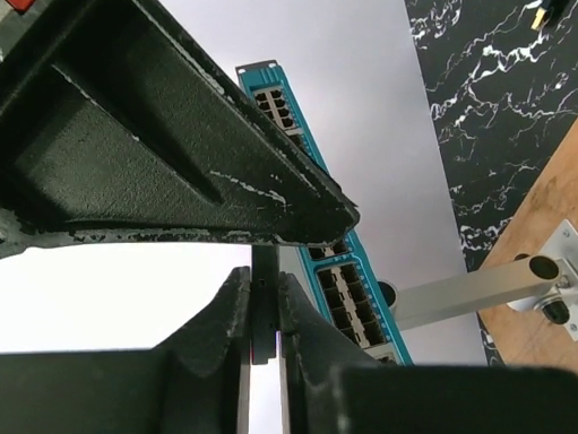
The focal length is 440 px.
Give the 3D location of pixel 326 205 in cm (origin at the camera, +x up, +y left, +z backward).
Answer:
(0.3, -1.0, -11.5)

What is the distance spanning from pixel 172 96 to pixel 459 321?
0.72 m

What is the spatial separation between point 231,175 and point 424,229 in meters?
0.67

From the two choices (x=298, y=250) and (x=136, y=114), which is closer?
(x=136, y=114)

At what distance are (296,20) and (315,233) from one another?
71.4cm

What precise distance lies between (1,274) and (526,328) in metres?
0.76

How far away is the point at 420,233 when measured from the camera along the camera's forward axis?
730mm

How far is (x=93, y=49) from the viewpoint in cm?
9.6

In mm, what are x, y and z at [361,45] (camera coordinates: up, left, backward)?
(291, -123, -755)

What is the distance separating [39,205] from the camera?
0.341ft

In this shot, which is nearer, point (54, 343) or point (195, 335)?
point (195, 335)

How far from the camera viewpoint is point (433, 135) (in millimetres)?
751

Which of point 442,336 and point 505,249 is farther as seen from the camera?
point 442,336

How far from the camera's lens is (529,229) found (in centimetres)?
53.7

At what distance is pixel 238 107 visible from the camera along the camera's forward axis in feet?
0.34

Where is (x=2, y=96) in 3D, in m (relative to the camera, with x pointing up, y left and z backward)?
(0.025, 0.059, -0.089)

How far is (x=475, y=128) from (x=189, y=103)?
609mm

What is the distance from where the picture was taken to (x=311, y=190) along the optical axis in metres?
0.11

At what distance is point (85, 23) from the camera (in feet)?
0.29

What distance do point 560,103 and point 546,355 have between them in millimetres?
302

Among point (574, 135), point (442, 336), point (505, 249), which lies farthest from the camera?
point (442, 336)

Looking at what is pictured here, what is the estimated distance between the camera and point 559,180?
0.47 metres

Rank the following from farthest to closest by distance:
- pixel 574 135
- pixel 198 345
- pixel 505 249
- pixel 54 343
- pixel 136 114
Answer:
pixel 54 343
pixel 505 249
pixel 574 135
pixel 136 114
pixel 198 345
